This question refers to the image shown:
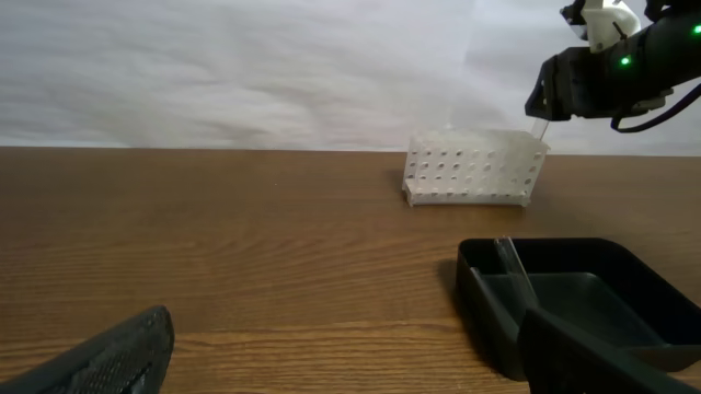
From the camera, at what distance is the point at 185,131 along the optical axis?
0.596 metres

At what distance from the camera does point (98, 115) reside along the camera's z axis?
1.867 feet

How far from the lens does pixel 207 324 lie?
299mm

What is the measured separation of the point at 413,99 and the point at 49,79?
0.574 metres

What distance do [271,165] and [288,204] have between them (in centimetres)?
12.2

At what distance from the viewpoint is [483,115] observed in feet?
2.102

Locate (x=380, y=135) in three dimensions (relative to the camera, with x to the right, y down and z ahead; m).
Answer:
(0.065, -0.113, 0.637)

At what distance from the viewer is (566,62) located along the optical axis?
35.6cm

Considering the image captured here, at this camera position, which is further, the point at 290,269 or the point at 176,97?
the point at 176,97

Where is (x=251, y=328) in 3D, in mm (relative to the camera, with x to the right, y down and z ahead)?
(-78, 110, 298)

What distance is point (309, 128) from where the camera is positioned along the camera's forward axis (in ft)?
2.023

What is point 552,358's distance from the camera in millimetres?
80

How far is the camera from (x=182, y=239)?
1.298 feet

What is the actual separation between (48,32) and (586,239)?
0.749 meters

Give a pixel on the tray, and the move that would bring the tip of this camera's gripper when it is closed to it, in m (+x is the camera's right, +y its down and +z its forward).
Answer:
(489, 296), offset (0.122, 0.046, 0.200)

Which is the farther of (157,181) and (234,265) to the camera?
(157,181)

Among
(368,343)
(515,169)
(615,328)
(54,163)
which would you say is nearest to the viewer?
(368,343)

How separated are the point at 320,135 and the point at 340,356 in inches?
16.49
